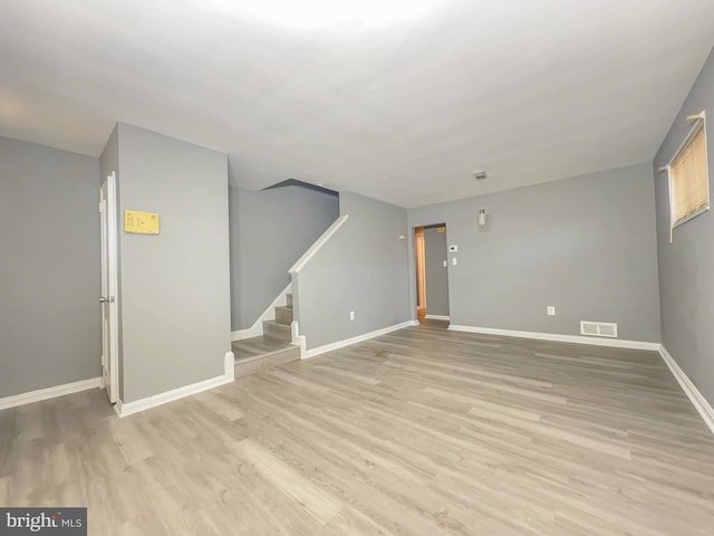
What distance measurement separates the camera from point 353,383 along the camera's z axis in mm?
2916

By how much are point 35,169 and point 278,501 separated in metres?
3.64

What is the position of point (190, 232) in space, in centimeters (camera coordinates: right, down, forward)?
(-161, -34, 277)

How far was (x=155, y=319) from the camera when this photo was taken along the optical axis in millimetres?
2531

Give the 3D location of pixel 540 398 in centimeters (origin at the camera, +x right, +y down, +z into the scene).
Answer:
(156, 110, 244)

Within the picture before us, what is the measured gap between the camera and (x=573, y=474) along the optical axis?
154 cm

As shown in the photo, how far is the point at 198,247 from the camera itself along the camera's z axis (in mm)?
2820

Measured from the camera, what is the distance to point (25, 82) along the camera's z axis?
6.17ft

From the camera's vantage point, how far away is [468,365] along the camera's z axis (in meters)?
3.32

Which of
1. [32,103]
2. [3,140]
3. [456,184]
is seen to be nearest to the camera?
[32,103]

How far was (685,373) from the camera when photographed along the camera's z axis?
99.3 inches

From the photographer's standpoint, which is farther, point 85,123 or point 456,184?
point 456,184

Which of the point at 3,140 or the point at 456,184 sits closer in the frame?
the point at 3,140

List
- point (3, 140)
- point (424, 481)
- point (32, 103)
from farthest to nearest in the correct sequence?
point (3, 140) > point (32, 103) > point (424, 481)

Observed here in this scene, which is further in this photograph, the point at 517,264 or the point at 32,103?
the point at 517,264

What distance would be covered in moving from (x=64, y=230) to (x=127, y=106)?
1636 millimetres

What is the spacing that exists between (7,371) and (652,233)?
23.2ft

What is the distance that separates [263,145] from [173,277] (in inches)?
60.5

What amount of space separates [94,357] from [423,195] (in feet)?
16.1

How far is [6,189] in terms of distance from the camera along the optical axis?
8.51 feet

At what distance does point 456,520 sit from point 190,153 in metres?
3.38

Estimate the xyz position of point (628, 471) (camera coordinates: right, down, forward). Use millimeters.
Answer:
(1457, 1092, 1539)

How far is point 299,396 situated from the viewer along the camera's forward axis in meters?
2.63
